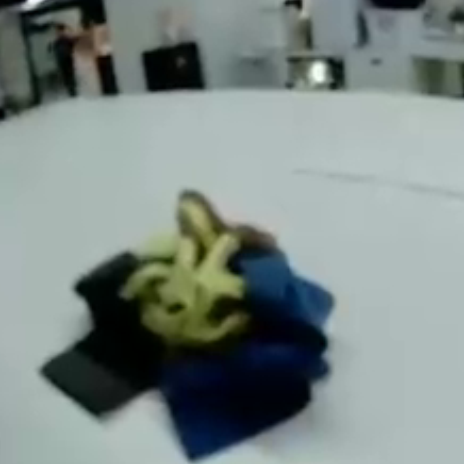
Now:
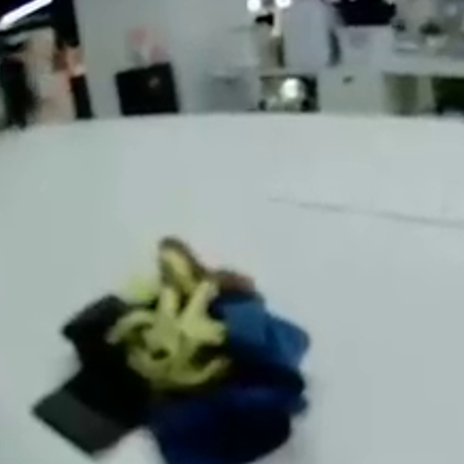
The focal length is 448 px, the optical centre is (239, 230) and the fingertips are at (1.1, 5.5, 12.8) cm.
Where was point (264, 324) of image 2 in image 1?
[285, 280]
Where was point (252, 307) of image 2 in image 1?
[273, 262]
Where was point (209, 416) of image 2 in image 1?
[224, 375]
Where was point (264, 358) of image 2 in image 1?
[285, 314]
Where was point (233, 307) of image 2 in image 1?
[253, 262]
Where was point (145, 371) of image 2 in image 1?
[159, 327]
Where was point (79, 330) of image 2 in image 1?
[92, 287]
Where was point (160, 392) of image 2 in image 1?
[174, 349]
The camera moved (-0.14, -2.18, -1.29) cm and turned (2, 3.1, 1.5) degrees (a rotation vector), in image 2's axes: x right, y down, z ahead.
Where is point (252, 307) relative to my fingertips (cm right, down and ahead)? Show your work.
Same point in image 1: (273, 262)
Lens distortion: small
Without the rotation = (273, 262) rotated by (-2, -3.1, -1.5) degrees = (250, 277)
Parallax in y = 277 − 307 = -30 px
Pixels from centre = 277 − 230 = 47 px
Depth = (focal length × move down − pixels from centre × move ahead) / parallax = (448 × (-2.18) − 47 × (-1.29)) / (-30) = (-976.64 − (-60.63)) / (-30) = -916.01 / (-30) = 30.5 cm
Right of the camera = (x − centre x) × depth / focal length = (252 − 239) × 30.5 / 448 = 0.9 cm
Down from the camera = (y − centre y) × depth / focal length = (307 − 230) × 30.5 / 448 = 5.2 cm
Offset = (right, down, depth) − fingertips = (0.9, 5.2, 30.5) − (1.1, 5.5, 12.8) = (-0.2, -0.3, 17.7) cm
Between the fingers? no
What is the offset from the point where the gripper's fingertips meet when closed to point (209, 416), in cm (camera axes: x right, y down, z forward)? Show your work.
Same point in image 1: (224, 375)
Lens distortion: too large to triangulate
Estimated depth ≈ 26.6 cm
Right of the camera ≈ -1.9 cm
Down from the camera ≈ 11.7 cm
Offset = (right, down, depth) − fingertips = (-1.9, 11.7, 26.6) − (1.1, 5.5, 12.8) = (-3.0, 6.2, 13.8) cm
Between the fingers? no
